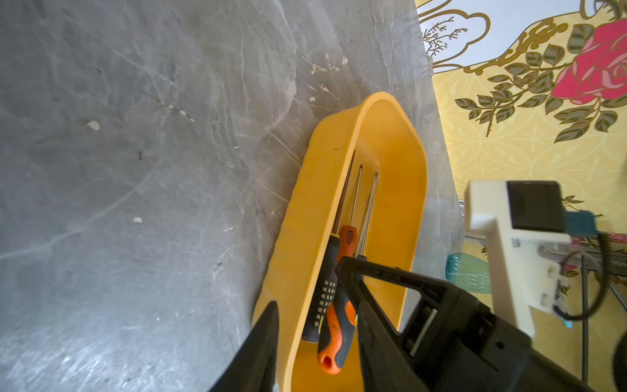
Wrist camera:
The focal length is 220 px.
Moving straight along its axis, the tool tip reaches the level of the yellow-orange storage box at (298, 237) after 2.9 inches.
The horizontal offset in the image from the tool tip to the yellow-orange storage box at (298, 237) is 0.5 inches left.
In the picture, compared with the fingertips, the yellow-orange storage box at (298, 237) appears higher.
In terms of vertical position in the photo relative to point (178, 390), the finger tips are further up.
